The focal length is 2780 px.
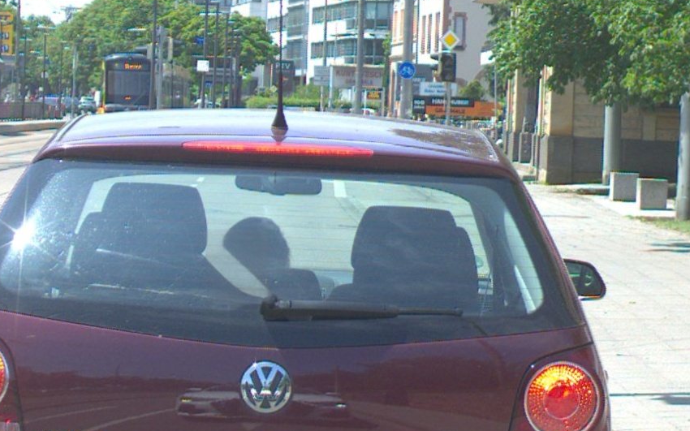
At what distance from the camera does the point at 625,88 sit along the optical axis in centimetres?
5183

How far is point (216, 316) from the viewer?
6.98 meters

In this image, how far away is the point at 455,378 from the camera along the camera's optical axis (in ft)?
19.0

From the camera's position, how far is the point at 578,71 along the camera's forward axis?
59.8 metres

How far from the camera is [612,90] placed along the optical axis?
59798 mm

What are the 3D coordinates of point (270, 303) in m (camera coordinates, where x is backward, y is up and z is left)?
(-7.61, -0.24, 0.20)

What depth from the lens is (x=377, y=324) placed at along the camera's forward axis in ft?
22.2

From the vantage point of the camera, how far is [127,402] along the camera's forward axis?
5753 mm

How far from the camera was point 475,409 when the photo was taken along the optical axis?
5799 mm

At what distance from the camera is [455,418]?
5.77 metres
